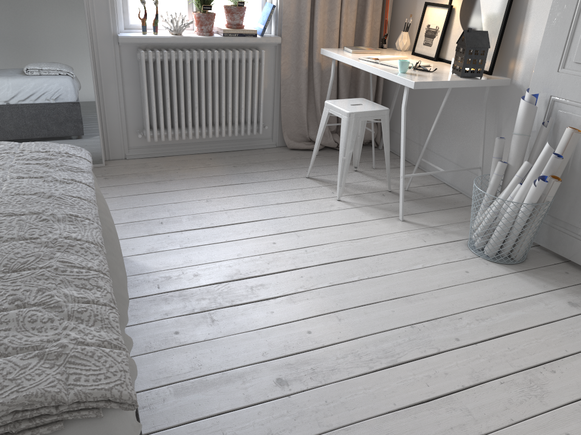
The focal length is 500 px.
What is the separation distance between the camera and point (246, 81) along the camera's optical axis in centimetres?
354

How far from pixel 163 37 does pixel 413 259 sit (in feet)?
6.85

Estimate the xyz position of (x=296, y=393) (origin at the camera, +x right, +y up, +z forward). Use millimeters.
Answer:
(20, -589, 1667)

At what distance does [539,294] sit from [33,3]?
3.09 metres

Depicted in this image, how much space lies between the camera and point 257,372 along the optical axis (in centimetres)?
174

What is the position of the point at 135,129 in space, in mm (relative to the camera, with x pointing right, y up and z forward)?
(-1070, 596, 3468)

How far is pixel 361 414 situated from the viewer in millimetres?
1596

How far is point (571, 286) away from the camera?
2.36 meters

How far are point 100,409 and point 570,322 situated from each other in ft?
6.33

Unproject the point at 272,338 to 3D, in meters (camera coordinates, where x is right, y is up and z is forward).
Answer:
(-0.07, -0.46, 1.90)

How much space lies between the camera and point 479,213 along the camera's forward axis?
2615 millimetres

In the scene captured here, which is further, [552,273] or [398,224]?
[398,224]

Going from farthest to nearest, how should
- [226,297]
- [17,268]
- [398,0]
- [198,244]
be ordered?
[398,0] > [198,244] > [226,297] > [17,268]

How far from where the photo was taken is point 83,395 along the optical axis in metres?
0.87

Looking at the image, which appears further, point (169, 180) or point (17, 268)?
point (169, 180)

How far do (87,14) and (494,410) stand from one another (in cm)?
299

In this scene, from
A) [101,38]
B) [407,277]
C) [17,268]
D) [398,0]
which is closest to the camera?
[17,268]

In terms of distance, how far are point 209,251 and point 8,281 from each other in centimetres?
135

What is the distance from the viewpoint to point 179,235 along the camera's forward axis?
257 centimetres

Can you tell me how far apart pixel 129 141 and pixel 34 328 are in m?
2.67

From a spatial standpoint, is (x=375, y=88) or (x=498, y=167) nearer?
(x=498, y=167)

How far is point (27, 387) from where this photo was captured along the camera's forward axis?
33.5 inches

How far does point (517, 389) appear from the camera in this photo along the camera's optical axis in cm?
173
